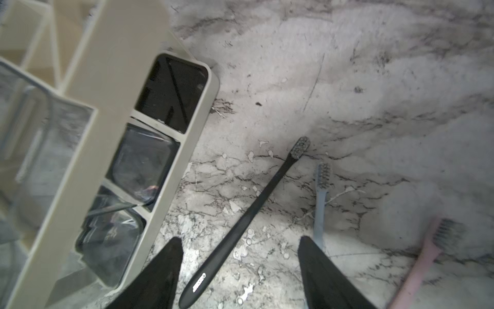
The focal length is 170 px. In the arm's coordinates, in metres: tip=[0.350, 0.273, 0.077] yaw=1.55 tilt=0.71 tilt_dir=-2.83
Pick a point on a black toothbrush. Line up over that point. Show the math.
Black toothbrush: pixel (248, 214)
Going straight down, the gripper lands at: (260, 224)
Error right in the picture ≈ -0.010 m
Error up in the picture ≈ 0.008 m
Picture right, in the arm's axes = (cos(yaw), sin(yaw)) = (cos(1.55), sin(1.55)) = (0.021, 1.000)
Picture up, in the arm's axes = (-sin(yaw), cos(yaw)) = (-1.000, 0.021)
Move = error right * picture right + error up * picture up = -0.010 * (0.021, 1.000) + 0.008 * (-1.000, 0.021) = (-0.008, -0.010) m
New position = tip + move = (0.350, 0.273) + (-0.008, -0.010) = (0.342, 0.263) m
Distance to move = sqrt((-0.008)^2 + (-0.010)^2) = 0.013 m
Lined up before the move (within 0.02 m)? 0.013 < 0.02, so yes
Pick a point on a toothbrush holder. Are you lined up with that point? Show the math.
Toothbrush holder: pixel (120, 53)
Going straight down, the gripper lands at: (260, 224)
Error right in the picture ≈ -0.060 m
Error up in the picture ≈ 0.098 m
Picture right, in the arm's axes = (cos(yaw), sin(yaw)) = (cos(1.55), sin(1.55)) = (0.021, 1.000)
Picture up, in the arm's axes = (-sin(yaw), cos(yaw)) = (-1.000, 0.021)
Move = error right * picture right + error up * picture up = -0.060 * (0.021, 1.000) + 0.098 * (-1.000, 0.021) = (-0.099, -0.058) m
New position = tip + move = (0.350, 0.273) + (-0.099, -0.058) = (0.251, 0.215) m
Distance to move = sqrt((-0.099)^2 + (-0.058)^2) = 0.115 m
Lined up (within 0.02 m)? 0.115 >= 0.02, so no
